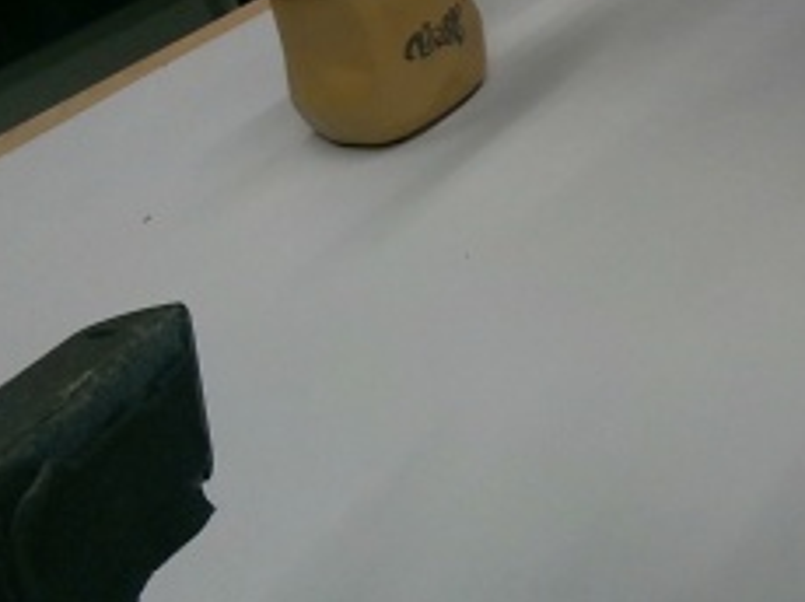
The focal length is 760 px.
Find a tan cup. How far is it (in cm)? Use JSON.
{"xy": [376, 8], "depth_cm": 27.1}
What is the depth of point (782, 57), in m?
0.296
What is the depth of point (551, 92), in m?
0.311
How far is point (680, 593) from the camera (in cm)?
14.8
